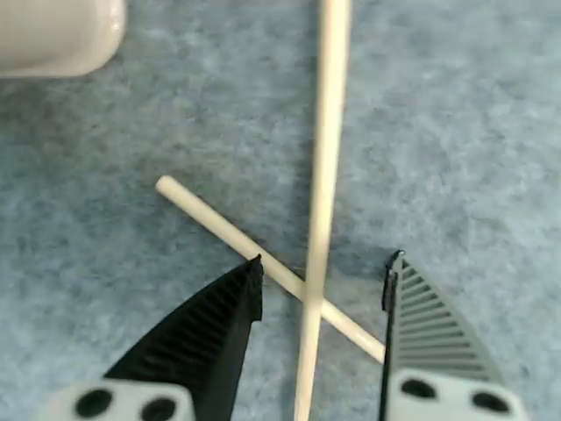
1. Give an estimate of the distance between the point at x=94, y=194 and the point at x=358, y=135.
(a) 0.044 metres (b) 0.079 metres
b
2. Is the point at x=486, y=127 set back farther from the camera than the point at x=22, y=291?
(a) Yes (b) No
b
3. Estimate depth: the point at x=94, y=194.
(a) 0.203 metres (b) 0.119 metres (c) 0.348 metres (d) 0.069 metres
b
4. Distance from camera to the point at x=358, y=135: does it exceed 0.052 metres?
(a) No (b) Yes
b
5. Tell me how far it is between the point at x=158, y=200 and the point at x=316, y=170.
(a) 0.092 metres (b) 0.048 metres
b
